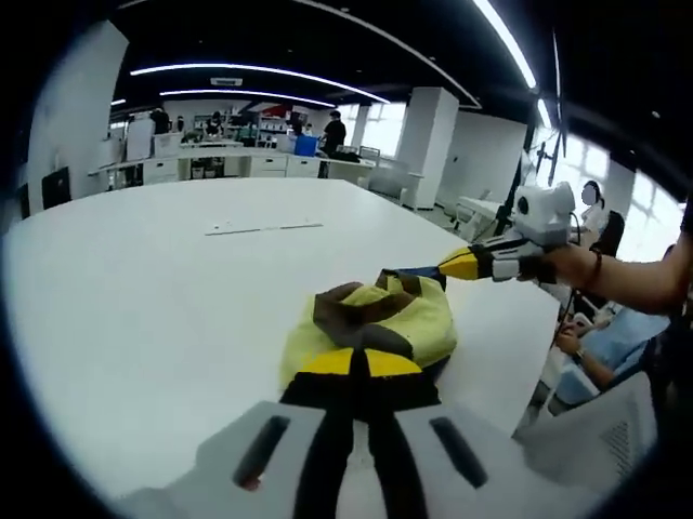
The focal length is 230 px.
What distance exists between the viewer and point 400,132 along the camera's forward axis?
15.182 ft

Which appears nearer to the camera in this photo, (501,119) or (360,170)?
(360,170)

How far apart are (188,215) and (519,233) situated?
0.700 meters

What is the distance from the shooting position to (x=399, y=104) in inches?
183.46

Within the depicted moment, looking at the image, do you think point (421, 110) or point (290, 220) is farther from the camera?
point (421, 110)

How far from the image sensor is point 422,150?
389.9 cm

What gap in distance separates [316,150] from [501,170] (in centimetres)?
359.7

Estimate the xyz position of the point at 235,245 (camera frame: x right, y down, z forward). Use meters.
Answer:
(-0.237, -0.019, 0.401)

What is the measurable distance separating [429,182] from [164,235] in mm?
4516

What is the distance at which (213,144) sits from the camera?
365.0 centimetres

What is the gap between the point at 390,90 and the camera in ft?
14.047

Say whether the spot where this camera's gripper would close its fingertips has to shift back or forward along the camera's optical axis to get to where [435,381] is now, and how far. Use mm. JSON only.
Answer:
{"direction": "forward", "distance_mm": 100}

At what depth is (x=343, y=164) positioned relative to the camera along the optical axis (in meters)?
2.874

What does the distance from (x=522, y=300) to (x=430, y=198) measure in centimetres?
438.7

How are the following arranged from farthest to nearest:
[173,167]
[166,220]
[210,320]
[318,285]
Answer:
[173,167] → [166,220] → [318,285] → [210,320]

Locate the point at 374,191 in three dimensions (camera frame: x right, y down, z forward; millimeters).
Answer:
(225, -842, 2923)

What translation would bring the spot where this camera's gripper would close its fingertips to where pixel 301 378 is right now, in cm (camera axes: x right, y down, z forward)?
(-2.0, 0.0, -4.3)

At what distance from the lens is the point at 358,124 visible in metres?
5.585

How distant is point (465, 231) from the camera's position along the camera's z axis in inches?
93.46

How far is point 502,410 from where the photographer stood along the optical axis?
18.4cm

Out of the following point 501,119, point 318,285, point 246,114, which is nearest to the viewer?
point 318,285

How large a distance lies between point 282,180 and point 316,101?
239.55 inches

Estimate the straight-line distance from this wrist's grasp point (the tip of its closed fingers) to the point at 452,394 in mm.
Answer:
175

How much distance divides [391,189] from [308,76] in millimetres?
3598

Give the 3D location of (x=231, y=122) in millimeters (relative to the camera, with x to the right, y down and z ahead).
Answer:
(-3148, -3336, 4360)

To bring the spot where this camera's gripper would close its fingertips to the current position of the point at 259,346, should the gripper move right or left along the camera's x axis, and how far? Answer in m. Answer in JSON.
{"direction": "left", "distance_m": 0.107}

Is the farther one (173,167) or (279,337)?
(173,167)
